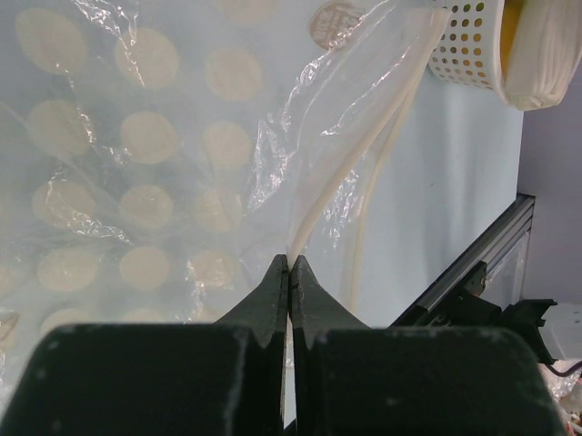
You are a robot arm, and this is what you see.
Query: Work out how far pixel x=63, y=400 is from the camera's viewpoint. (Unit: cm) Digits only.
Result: 3.0
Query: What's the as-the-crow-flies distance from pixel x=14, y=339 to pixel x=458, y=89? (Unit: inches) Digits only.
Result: 19.2
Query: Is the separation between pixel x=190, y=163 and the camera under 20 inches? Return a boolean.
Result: True
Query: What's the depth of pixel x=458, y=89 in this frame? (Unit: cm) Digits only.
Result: 43.4
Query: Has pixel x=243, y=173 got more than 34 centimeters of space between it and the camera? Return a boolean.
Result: False
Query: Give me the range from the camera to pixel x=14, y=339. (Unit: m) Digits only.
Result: 0.200
